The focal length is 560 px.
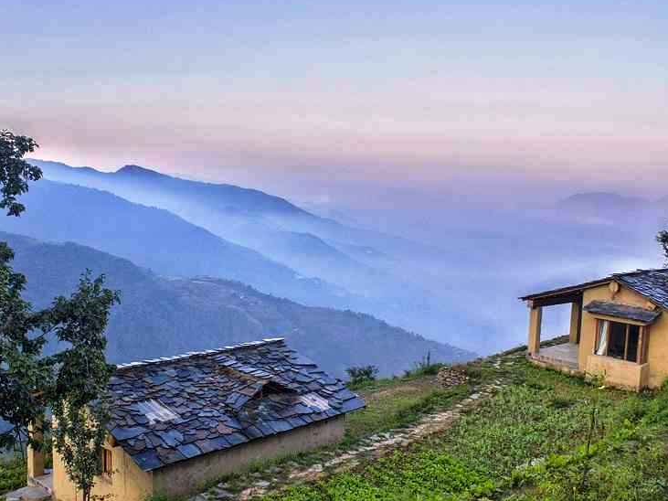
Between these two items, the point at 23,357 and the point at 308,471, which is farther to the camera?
the point at 308,471

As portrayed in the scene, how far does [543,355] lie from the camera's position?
23900 millimetres

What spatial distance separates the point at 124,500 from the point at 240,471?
9.47 ft

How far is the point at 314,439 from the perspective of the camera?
1675cm

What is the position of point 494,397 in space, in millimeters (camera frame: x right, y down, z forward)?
(5792, 5281, 20055)

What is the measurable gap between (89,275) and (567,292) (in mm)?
18834

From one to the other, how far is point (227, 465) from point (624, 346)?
14603 millimetres

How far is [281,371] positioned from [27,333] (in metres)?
9.60

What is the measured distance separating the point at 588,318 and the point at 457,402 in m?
6.09

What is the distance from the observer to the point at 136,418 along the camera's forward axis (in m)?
14.3

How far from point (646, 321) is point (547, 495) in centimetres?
1301

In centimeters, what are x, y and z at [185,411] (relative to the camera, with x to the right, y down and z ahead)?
(-399, 436, 1512)

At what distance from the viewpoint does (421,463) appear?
45.9 ft

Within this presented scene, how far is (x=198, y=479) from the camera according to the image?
1394 centimetres

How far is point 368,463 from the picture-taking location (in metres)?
14.4

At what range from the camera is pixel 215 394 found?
645 inches

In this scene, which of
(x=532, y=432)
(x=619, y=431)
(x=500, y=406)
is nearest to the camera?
(x=619, y=431)

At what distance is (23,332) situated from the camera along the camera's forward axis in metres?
9.68

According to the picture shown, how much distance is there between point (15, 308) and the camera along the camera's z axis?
946 cm

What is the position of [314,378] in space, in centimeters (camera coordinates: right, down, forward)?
(-64, 431, 1877)

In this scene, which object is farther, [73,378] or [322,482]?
[322,482]

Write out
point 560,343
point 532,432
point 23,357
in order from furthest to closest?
1. point 560,343
2. point 532,432
3. point 23,357

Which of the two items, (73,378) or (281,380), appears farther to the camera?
(281,380)
